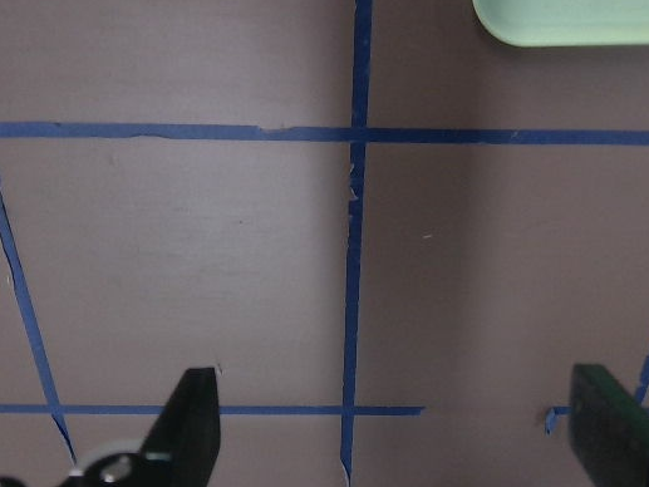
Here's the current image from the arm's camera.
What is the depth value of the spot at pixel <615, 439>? about 11.7 cm
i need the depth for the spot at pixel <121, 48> about 35.1 cm
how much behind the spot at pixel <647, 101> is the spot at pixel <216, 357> about 10.1 cm
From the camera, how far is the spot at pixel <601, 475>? about 12.4 cm
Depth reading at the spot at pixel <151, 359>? about 46.2 cm
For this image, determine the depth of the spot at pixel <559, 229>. about 40.2 cm
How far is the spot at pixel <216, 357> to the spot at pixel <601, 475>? about 36.6 cm
